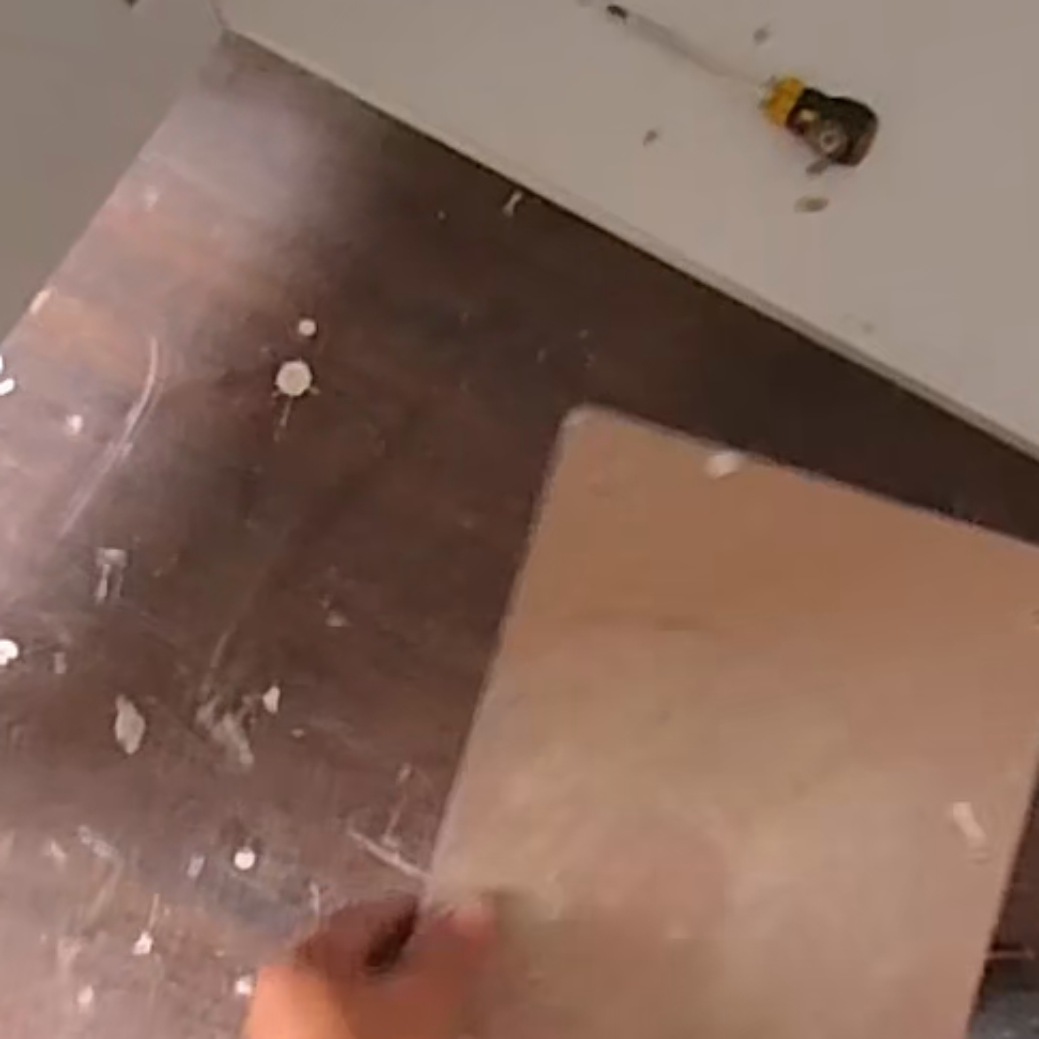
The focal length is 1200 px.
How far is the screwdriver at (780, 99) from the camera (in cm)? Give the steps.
Edge pixels: (604, 15), (879, 125)
Real size parallel to the image plane ≈ 15.7 cm
Apparent size = √((879 − 604)² + (125 − 15)²) = 296 px
Distance = focal length × real size ÷ apparent size = 1200 × 15.7 ÷ 296 = 63.6 cm
